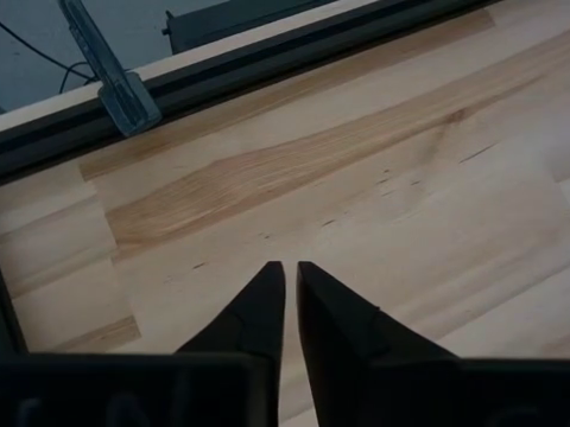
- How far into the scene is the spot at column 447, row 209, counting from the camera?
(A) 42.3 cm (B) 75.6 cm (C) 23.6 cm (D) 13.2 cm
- C
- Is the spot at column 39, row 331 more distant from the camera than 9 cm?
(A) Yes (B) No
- A
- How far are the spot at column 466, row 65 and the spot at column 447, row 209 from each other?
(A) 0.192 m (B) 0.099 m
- B
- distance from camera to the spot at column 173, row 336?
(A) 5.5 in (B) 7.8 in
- B
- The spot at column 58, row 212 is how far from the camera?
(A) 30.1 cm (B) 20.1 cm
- B
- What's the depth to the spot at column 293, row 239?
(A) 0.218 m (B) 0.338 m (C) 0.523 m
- A
